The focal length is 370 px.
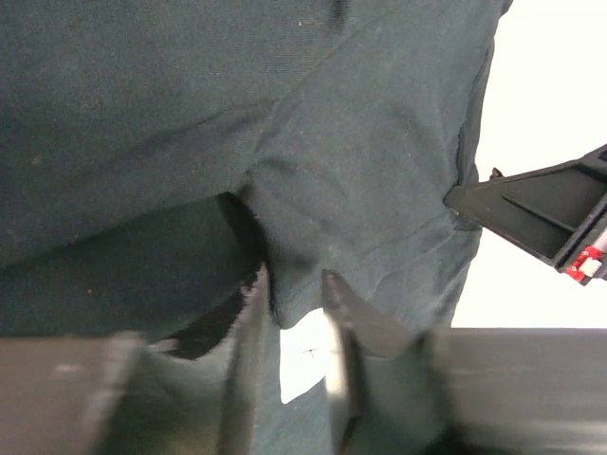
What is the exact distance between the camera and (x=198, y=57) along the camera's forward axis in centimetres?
10.6

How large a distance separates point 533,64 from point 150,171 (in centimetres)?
36.5

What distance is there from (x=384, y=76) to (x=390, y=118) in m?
0.022

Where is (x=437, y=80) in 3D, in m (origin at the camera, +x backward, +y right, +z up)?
(-0.205, 0.074, 0.083)

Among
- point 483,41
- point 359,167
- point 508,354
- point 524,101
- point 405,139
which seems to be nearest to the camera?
point 508,354

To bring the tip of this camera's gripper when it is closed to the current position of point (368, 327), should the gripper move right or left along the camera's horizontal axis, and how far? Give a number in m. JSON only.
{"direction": "right", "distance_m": 0.018}

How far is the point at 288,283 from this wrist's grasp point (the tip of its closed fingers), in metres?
0.009

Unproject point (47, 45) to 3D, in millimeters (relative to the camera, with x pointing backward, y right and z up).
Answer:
(-82, -57, 41)

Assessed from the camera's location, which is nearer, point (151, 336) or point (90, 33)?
point (90, 33)

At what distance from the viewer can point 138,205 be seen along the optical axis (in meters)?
0.104

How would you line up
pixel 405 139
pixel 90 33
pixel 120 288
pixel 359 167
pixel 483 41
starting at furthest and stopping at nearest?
1. pixel 483 41
2. pixel 405 139
3. pixel 359 167
4. pixel 120 288
5. pixel 90 33

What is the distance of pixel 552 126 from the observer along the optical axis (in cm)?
40.5

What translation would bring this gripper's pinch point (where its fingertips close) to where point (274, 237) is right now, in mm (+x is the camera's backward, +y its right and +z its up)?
(7, -8, 15)

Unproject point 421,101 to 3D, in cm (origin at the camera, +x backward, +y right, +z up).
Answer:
(-19.8, 6.3, 6.8)

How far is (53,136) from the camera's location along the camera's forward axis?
8.6 centimetres

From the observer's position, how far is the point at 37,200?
0.284 feet

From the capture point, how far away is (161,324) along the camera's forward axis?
12.7cm

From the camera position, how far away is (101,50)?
89mm

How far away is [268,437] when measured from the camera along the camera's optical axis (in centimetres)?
18.5

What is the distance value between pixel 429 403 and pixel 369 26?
0.500 ft

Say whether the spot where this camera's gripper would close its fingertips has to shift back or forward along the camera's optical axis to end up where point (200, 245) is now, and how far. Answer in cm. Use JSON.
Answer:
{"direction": "back", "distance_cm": 2.3}

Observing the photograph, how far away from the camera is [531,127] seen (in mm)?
373

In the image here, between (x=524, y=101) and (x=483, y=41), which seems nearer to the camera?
(x=483, y=41)

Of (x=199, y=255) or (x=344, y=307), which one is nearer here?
(x=344, y=307)

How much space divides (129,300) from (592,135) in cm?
48.4

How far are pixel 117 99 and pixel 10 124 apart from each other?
23 mm

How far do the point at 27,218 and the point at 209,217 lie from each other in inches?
2.02
